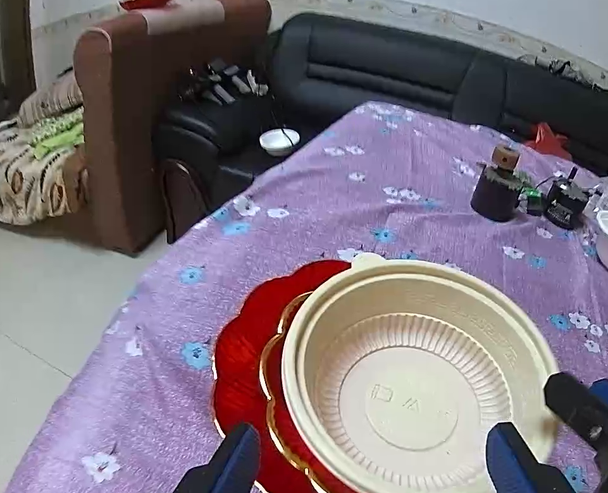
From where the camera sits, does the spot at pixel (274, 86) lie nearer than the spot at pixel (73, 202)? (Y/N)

N

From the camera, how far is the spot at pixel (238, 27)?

1.51 m

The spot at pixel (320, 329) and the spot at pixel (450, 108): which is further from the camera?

the spot at pixel (450, 108)

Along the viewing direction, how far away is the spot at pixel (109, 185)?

1.29 m

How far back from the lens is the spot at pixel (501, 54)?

1.43 m

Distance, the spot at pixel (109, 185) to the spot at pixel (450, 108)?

1.31 m

